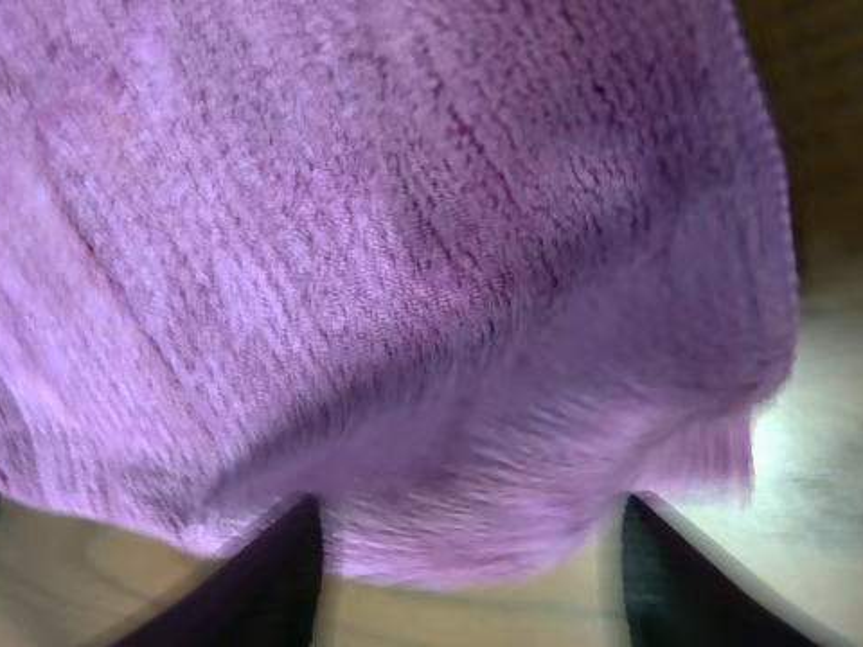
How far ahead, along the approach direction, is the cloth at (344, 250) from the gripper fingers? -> 55mm
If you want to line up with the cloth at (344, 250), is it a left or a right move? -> left
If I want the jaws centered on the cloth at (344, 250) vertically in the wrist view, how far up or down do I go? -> 31mm up
